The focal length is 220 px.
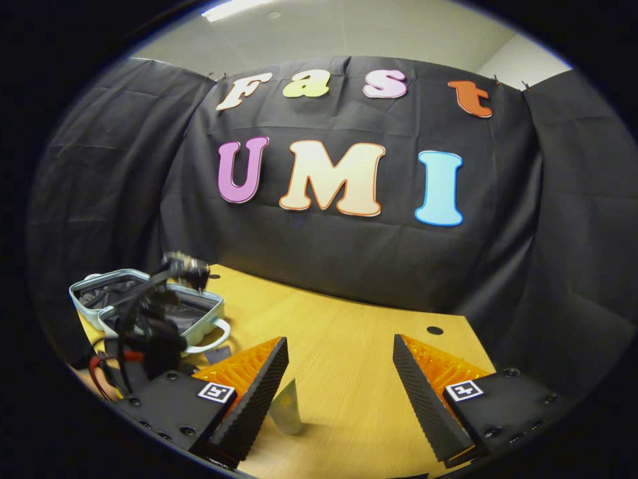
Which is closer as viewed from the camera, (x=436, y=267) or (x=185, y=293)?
(x=185, y=293)

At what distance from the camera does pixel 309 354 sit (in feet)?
1.395

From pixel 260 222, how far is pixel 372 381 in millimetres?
719

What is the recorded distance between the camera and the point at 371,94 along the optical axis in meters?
0.728

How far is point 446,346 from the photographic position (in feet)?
1.447

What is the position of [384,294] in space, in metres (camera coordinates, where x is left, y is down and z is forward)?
(-0.232, 0.224, 0.719)

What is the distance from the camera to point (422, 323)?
1.917 ft

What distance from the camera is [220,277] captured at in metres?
0.809

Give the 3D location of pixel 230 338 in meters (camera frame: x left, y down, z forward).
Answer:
(0.223, 0.267, 0.440)

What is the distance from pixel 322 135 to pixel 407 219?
502 mm

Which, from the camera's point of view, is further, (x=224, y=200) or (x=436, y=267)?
(x=224, y=200)

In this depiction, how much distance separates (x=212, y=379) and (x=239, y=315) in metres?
0.531

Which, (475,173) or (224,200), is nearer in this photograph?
(475,173)

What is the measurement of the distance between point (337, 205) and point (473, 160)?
57.3cm

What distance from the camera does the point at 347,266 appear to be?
2.465 ft

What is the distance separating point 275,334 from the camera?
0.492m

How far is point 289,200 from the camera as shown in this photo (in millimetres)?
790

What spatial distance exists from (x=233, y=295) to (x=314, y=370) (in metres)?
0.425

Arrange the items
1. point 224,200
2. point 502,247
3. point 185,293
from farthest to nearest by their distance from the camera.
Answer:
point 224,200
point 502,247
point 185,293

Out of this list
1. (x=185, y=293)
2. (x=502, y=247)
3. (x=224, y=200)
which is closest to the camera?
(x=185, y=293)

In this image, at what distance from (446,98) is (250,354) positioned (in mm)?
1114

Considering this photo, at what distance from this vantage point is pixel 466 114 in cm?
59.9

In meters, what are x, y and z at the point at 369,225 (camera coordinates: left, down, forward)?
(-0.173, -0.057, 0.723)
